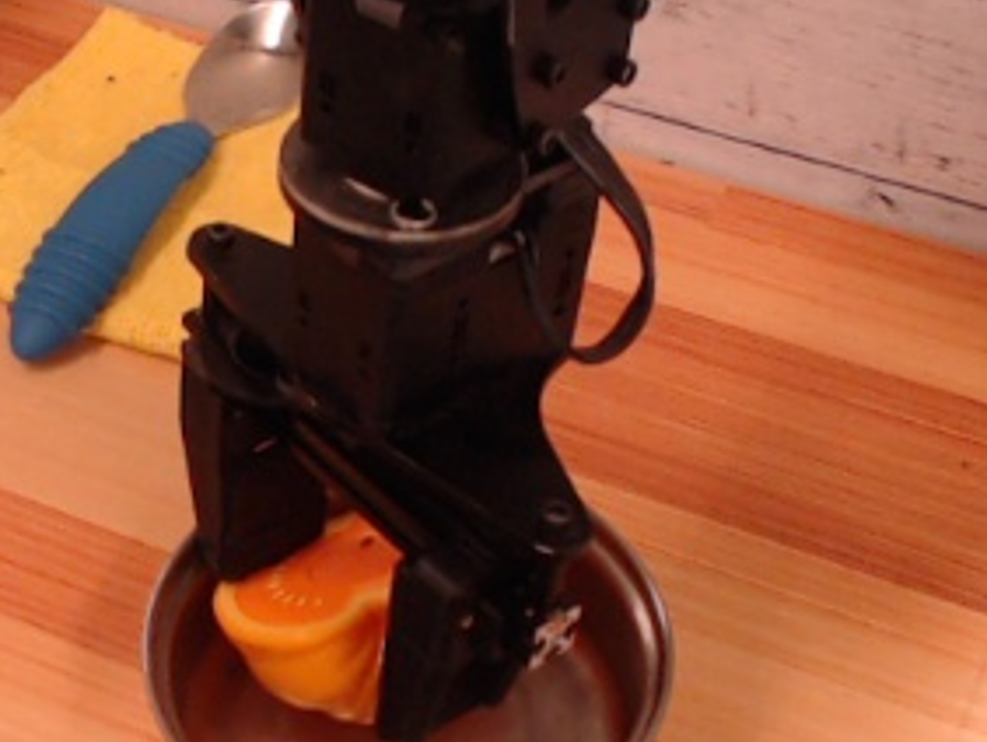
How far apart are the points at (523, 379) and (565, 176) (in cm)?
4.0
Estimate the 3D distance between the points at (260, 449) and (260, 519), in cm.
1.7
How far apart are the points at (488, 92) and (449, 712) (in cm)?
12.5
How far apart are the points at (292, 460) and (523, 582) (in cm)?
7.7
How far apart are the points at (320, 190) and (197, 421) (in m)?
0.081
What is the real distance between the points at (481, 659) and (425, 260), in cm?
8.8
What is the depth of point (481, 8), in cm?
31.1
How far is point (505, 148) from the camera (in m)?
0.338
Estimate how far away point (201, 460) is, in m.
0.406
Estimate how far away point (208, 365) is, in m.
0.392
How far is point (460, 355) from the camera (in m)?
0.358
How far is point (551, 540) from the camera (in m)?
0.341
